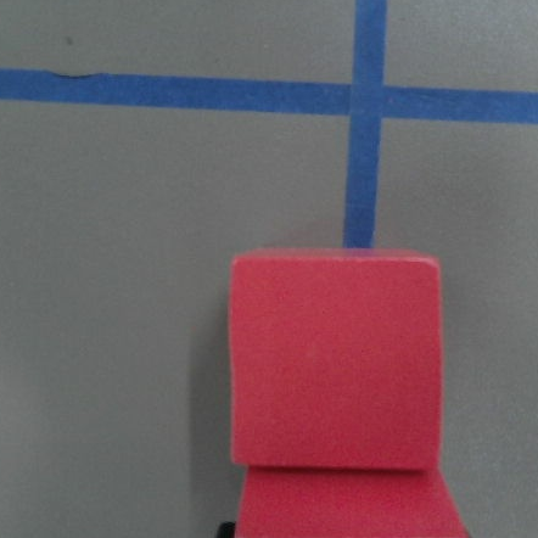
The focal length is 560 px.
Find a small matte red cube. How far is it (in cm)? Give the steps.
Position in the image: (337, 340)
Edges: (231, 359), (441, 359)
Size in the image = 441 - 231 = 210 px
Actual size ≈ 4.9 cm
Depth = focal length * actual size / size in the image = 560 * 4.9 / 210 = 13.1 cm
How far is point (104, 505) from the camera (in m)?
0.189
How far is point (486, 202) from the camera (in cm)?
18.0
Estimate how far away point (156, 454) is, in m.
0.187
